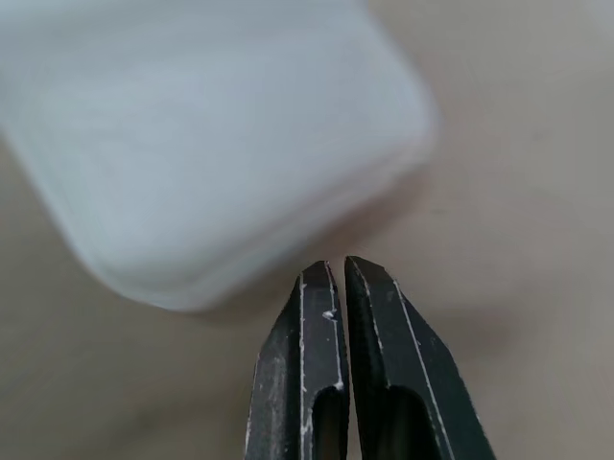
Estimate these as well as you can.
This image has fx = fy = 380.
- How far away from the viewer does point (304, 136) sit?
[1] 10.3 centimetres
[2] 31.9 centimetres
[3] 18.1 centimetres
[4] 5.9 centimetres
- [1] 10.3 centimetres
- Given point (308, 366) and point (46, 170), return the one farther from the camera.
[1] point (308, 366)
[2] point (46, 170)
- [2] point (46, 170)
- Camera-to-point (440, 365) range?
[1] 49.6 centimetres
[2] 24.8 centimetres
[3] 12.4 centimetres
[4] 6.2 centimetres
- [4] 6.2 centimetres
- At what distance from the camera does point (305, 294) appear?
[1] 13.8 centimetres
[2] 7.3 centimetres
- [2] 7.3 centimetres
- what depth is point (351, 175) at
[1] 10.6 centimetres
[2] 6.8 centimetres
- [1] 10.6 centimetres
- Point (308, 366) is how far from point (374, 440)? Use centimeters.
- 1.8 centimetres
- Can you estimate how far point (304, 136) is from point (440, 365)?
[1] 6.7 centimetres
[2] 12.1 centimetres
[3] 22.0 centimetres
- [1] 6.7 centimetres
- Point (374, 440) is how far from the camera?
[1] 6.4 centimetres
[2] 4.0 centimetres
[3] 16.6 centimetres
[4] 10.3 centimetres
- [1] 6.4 centimetres
